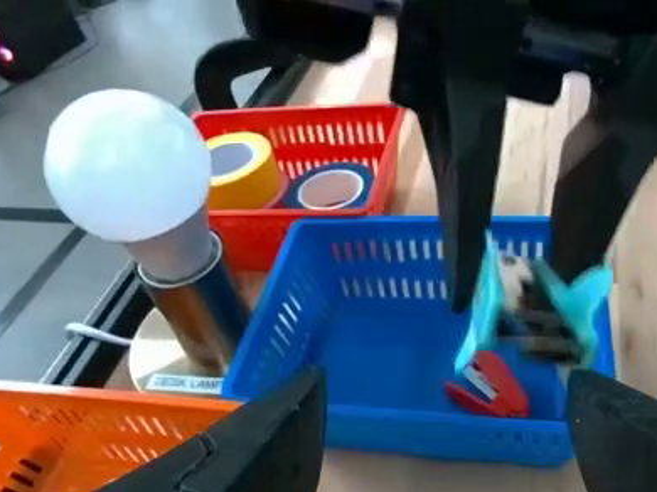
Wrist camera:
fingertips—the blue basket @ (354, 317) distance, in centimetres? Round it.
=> Around 21 centimeters, I'd say.
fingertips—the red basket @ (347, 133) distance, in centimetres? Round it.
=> Around 30 centimeters, I'd say.
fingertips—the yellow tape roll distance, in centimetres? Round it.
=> Around 27 centimeters, I'd say.
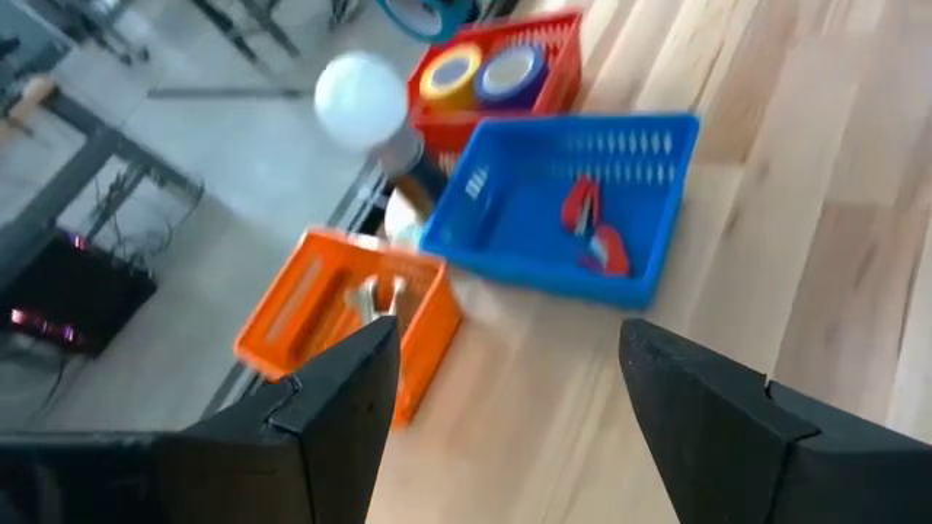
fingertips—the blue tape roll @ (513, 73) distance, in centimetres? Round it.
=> Around 31 centimeters, I'd say.
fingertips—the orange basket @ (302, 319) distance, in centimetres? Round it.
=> Around 31 centimeters, I'd say.
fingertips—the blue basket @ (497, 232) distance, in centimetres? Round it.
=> Around 25 centimeters, I'd say.
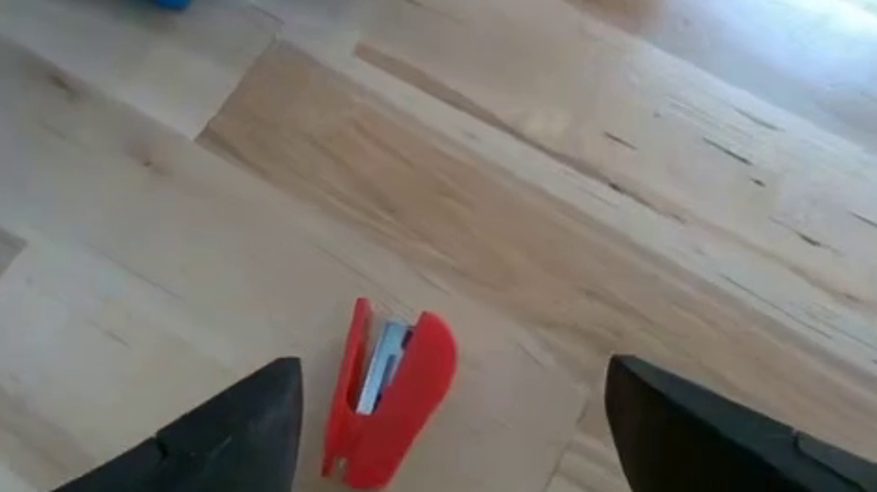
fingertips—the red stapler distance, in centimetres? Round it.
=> Around 2 centimeters, I'd say.
